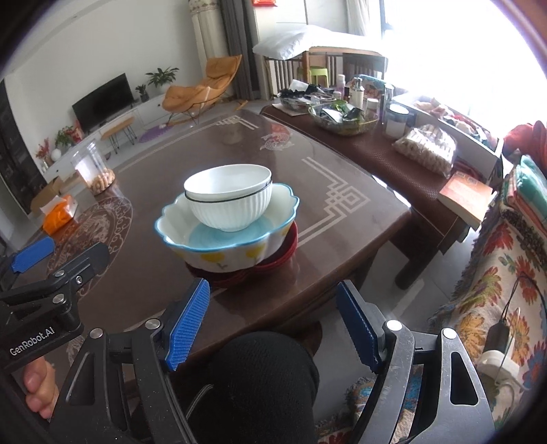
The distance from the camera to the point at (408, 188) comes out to 470 millimetres.
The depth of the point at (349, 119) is 608 millimetres.
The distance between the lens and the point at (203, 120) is 2008 millimetres.
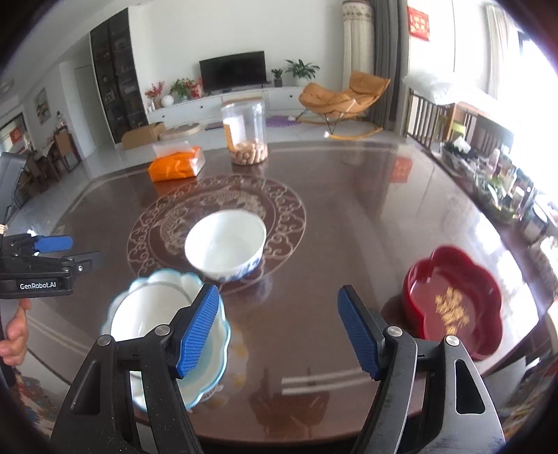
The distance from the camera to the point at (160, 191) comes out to 494 millimetres.
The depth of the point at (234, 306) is 272 millimetres.
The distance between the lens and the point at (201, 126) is 2478 millimetres.
